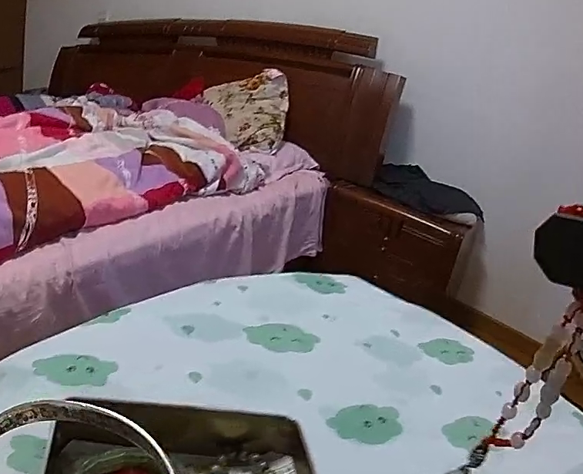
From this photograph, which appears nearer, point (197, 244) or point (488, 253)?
point (197, 244)

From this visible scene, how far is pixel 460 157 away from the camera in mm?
1867

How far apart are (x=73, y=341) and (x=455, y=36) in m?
1.903

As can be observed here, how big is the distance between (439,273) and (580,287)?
5.090ft

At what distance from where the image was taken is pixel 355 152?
5.989 feet

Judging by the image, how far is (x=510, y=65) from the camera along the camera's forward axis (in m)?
1.680

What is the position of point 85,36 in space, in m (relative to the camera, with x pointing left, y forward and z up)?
(1.104, 2.481, 1.270)

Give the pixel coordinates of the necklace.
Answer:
(534, 400)

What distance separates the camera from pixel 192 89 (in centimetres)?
197.3

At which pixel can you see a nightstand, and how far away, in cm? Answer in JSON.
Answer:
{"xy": [394, 240], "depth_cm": 166.8}

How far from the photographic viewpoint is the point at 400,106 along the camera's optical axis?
1.936 m

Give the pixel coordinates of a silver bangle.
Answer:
[17, 423]

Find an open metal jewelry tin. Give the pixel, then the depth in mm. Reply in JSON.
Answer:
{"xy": [290, 455], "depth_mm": 275}

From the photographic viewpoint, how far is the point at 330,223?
1778 millimetres

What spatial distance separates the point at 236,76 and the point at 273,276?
166.1cm

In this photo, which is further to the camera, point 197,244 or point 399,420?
point 197,244

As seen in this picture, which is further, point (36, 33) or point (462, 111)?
point (36, 33)

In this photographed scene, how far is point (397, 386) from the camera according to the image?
40.0 centimetres

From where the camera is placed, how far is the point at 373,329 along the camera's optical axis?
477 millimetres

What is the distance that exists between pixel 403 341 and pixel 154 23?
7.622 ft

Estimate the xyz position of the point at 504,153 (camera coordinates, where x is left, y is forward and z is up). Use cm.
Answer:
(-86.3, 177.4, 38.0)

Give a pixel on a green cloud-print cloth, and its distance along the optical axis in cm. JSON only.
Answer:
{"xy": [440, 394], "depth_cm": 40.2}
